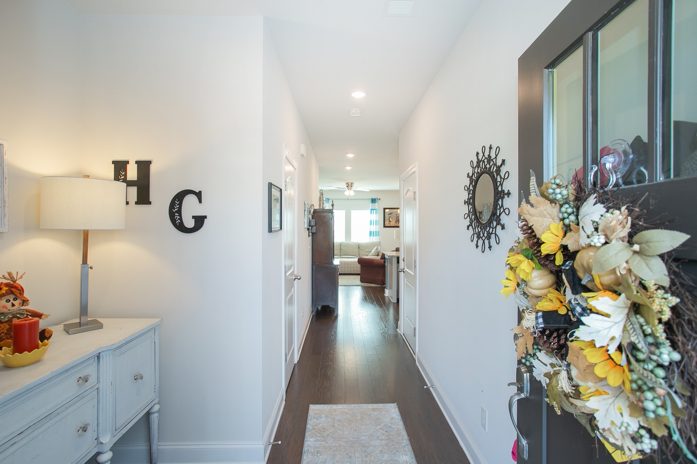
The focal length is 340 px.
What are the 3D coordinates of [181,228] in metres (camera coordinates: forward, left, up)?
(1.94, 0.96, 0.02)

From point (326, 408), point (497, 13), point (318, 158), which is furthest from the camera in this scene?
point (318, 158)

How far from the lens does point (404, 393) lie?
2787mm

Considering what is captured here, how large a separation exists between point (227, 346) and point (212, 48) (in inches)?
68.9

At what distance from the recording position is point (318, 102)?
3369 mm

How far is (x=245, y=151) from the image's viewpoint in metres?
1.96

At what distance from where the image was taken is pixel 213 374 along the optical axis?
196 centimetres

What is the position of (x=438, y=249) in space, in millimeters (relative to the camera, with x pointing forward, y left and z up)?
(2689, -719, -137)

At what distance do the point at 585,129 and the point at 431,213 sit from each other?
6.95 feet

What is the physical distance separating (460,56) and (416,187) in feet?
4.62

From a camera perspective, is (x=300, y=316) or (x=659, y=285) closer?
(x=659, y=285)

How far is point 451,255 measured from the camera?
2.35m

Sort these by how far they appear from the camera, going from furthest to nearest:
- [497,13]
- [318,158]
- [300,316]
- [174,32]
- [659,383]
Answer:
[318,158] → [300,316] → [174,32] → [497,13] → [659,383]

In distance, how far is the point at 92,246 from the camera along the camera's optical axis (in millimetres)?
1956

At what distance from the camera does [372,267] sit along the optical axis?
26.4 ft

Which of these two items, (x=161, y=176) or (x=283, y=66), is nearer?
(x=161, y=176)

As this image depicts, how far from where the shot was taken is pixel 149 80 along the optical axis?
6.47ft

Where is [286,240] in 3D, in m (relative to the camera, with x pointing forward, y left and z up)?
(2.79, 0.52, -0.07)

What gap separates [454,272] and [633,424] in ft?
5.91

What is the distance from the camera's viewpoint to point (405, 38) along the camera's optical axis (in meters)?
2.21

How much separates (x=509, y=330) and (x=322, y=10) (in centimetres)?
196

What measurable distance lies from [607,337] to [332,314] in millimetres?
4978

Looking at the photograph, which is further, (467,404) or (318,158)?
(318,158)
